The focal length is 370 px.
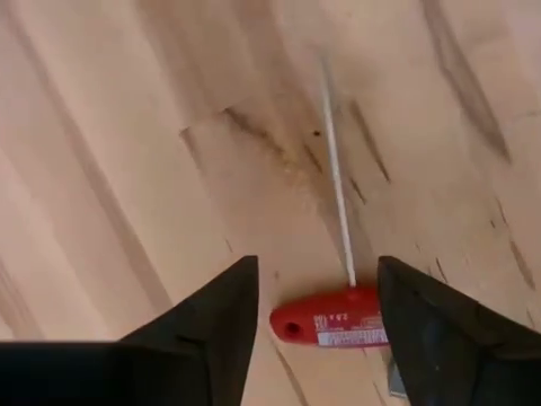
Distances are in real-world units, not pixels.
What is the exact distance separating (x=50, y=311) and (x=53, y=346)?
0.199m

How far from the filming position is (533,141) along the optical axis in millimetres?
134

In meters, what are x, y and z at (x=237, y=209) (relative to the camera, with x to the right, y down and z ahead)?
(-0.015, 0.003, 0.164)

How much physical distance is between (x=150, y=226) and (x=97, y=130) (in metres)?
0.049

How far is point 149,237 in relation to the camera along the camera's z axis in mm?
177

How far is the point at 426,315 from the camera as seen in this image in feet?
0.241

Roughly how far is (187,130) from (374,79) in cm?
8.0

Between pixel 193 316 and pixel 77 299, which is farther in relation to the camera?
pixel 77 299

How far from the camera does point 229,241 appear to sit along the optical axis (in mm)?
170

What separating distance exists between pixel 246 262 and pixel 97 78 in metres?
0.116

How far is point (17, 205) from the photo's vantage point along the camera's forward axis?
7.34 inches

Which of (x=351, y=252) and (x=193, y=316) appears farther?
(x=351, y=252)

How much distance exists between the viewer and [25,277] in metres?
0.198

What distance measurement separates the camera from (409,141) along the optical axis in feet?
0.468

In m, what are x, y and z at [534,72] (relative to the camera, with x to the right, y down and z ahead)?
(0.096, -0.048, 0.128)

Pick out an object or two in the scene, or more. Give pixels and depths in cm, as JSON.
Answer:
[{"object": "red T-handled screwdriver", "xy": [330, 321], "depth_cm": 15.5}]

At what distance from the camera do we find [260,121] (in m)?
0.152

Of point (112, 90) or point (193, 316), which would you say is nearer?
point (193, 316)
